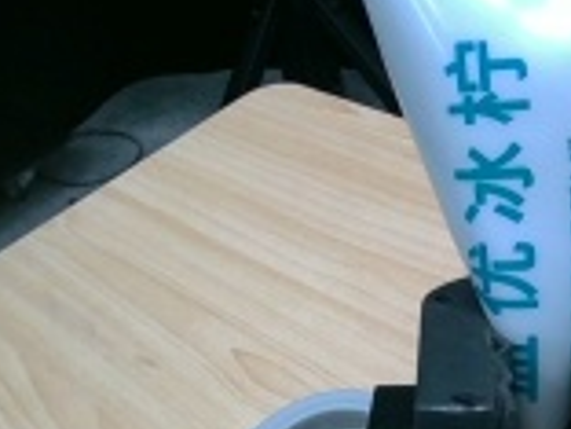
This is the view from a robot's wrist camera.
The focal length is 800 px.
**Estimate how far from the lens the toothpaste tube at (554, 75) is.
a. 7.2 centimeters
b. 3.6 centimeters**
a

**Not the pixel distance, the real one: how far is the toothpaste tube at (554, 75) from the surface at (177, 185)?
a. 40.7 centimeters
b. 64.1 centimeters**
a

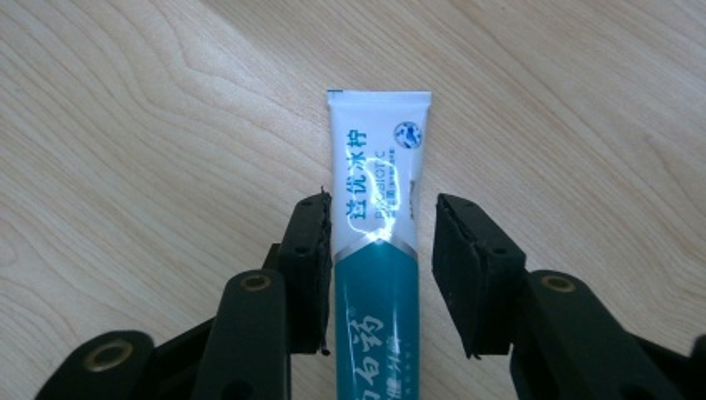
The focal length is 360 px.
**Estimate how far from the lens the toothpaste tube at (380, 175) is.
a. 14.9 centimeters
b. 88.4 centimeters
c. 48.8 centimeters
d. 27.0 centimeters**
a

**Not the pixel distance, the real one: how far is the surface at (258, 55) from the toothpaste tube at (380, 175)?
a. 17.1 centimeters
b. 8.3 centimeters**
b

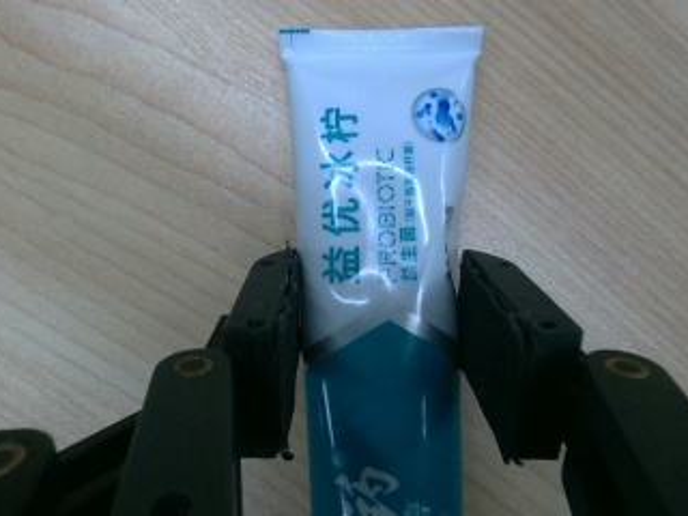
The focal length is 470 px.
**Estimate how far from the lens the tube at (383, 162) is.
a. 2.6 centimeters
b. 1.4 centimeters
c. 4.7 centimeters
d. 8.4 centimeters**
d

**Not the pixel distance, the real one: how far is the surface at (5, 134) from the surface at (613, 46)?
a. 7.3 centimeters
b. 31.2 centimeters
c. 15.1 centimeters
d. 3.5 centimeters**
c

